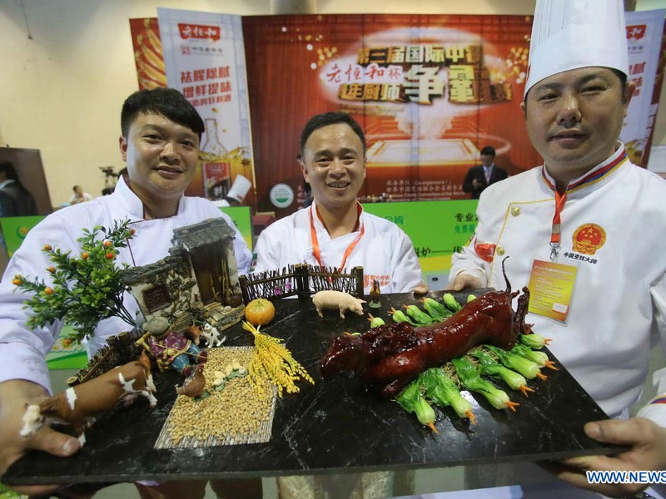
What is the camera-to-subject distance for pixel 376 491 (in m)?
1.98

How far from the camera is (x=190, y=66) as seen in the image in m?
5.24

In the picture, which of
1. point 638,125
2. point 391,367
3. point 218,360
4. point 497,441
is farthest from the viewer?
point 638,125

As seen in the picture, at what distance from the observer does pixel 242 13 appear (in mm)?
6951

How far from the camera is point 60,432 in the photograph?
1.14 m

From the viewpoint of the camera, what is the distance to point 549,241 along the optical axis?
1.78m

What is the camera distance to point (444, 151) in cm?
622

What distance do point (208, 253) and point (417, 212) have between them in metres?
2.48

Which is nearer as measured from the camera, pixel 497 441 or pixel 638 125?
pixel 497 441

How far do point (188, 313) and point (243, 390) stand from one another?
0.58 metres

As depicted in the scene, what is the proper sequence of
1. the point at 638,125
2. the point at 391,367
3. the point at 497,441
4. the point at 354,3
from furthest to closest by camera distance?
the point at 354,3 → the point at 638,125 → the point at 391,367 → the point at 497,441

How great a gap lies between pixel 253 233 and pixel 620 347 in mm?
3187

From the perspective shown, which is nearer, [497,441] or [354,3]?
[497,441]

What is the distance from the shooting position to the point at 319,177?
2.25 metres

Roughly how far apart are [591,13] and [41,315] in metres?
2.82

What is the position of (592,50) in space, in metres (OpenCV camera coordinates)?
(1.24, -0.95, 1.48)

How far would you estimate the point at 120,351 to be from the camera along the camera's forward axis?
1.44 m

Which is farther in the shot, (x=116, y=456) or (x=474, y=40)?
(x=474, y=40)

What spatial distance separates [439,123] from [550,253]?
501cm

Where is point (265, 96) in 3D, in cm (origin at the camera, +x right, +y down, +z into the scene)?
(-123, -284, 597)

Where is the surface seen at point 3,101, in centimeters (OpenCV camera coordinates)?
(-712, -322, 718)

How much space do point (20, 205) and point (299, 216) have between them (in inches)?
217

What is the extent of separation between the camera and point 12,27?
6885 mm
